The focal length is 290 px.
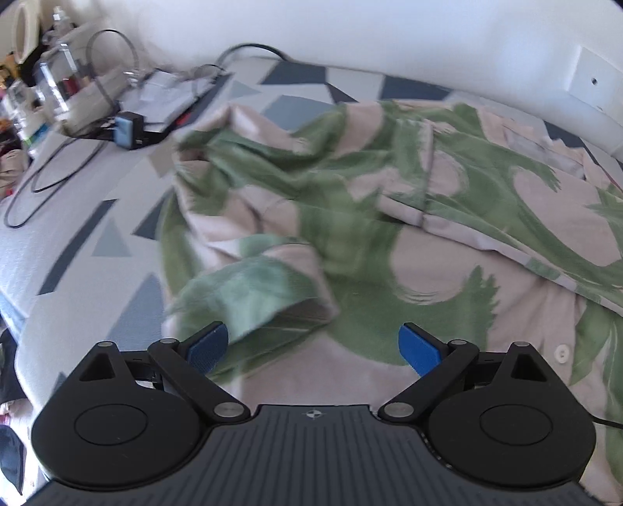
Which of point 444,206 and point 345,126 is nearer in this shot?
point 444,206

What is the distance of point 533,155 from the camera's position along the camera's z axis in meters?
0.274

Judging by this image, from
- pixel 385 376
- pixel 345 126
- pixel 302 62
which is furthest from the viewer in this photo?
pixel 302 62

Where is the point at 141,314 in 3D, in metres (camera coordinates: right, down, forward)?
(-0.151, 0.052, 0.219)

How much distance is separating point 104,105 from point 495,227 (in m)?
0.766

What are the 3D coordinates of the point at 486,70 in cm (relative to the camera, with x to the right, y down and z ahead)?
(27.4, -29.2, 32.4)

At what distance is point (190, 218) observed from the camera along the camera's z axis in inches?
9.51

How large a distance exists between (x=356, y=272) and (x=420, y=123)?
0.187 m

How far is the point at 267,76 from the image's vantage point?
0.411 m

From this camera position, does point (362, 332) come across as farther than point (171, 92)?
No

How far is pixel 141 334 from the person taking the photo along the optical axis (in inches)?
8.23

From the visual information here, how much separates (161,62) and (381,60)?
478mm

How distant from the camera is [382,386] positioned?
0.168m

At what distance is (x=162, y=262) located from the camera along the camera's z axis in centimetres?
24.3

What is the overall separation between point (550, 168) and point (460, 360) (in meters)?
0.288

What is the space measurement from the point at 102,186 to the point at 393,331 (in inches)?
15.46

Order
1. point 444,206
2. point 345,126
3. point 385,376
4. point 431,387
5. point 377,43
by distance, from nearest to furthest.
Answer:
point 431,387, point 385,376, point 444,206, point 345,126, point 377,43

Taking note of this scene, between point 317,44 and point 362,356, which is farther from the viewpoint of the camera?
point 317,44

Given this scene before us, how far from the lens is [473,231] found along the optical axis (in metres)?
0.200

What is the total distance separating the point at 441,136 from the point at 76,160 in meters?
0.570

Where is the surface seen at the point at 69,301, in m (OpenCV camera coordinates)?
(-0.255, 0.048, 0.221)

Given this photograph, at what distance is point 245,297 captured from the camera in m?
0.184

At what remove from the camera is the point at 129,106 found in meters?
0.441
